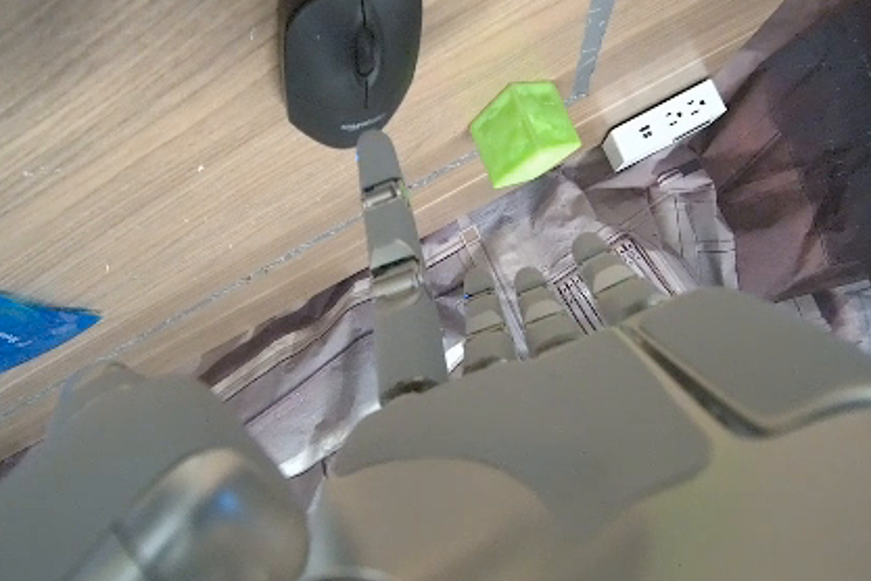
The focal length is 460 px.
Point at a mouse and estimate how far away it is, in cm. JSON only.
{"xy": [351, 1], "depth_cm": 16.3}
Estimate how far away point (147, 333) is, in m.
0.514
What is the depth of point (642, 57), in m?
0.410
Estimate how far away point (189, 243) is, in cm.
34.1
